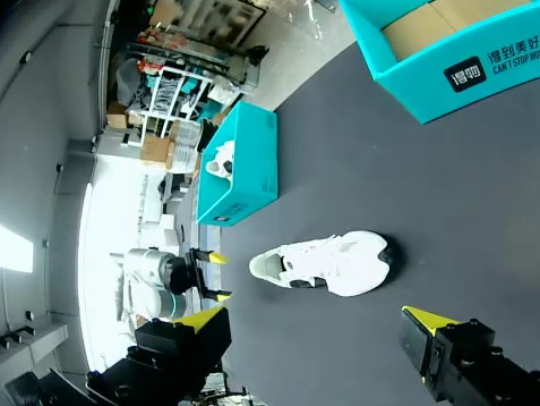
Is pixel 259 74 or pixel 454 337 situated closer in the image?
pixel 454 337

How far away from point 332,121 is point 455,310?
455mm

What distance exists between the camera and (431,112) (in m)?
0.28

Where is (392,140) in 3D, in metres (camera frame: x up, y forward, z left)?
(0.115, 0.368, -0.209)

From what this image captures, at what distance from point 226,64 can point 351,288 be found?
11.262ft

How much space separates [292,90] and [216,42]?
6.064 feet

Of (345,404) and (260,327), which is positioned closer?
(345,404)

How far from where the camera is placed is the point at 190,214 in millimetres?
1696

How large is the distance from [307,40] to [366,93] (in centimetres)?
242.6

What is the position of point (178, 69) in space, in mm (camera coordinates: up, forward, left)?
(1858, 2803, 1366)

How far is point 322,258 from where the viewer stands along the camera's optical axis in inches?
14.69

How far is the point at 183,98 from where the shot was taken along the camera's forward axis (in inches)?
137.18

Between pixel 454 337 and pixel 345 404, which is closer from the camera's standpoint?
pixel 454 337

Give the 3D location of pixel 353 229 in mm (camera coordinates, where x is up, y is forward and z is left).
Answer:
(-48, 417, -154)

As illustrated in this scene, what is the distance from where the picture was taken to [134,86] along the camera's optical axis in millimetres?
2753

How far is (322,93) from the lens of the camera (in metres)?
0.56

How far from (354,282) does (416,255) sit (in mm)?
105

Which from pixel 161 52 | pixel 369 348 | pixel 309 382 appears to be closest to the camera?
pixel 369 348

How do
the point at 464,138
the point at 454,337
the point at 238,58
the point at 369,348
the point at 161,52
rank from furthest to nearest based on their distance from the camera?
1. the point at 238,58
2. the point at 161,52
3. the point at 369,348
4. the point at 464,138
5. the point at 454,337

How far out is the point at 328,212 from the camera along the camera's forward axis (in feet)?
1.58

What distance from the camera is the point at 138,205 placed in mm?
3979

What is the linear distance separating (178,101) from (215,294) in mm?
3832

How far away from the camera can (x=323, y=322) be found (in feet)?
1.46
